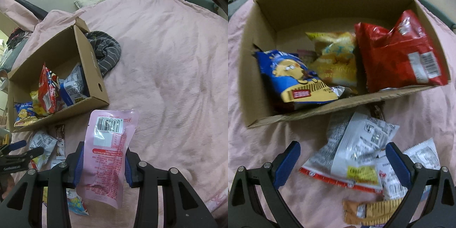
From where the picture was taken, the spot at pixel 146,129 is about 19 centimetres away.
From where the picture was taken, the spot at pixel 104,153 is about 10 centimetres away.
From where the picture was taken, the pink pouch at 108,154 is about 10 centimetres away.
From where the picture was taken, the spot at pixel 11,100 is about 22 centimetres away.
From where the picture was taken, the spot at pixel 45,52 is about 21 centimetres away.
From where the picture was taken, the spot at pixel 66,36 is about 19 centimetres away.
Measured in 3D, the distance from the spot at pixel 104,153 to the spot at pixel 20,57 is 71 centimetres.
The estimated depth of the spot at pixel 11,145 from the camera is 17 centimetres.
